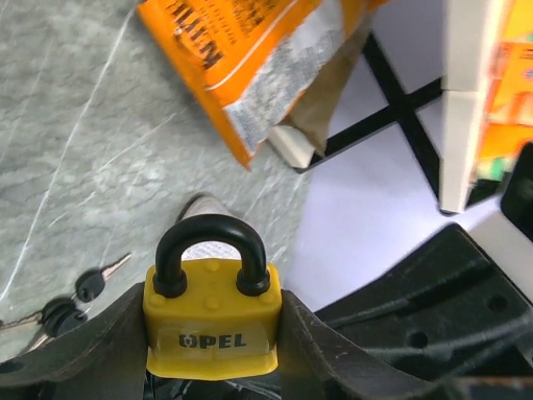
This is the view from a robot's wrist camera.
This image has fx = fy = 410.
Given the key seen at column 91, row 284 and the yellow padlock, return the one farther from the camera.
key
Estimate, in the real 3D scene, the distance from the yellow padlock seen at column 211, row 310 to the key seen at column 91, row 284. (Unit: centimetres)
25.5
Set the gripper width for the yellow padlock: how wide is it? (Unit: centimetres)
4.3
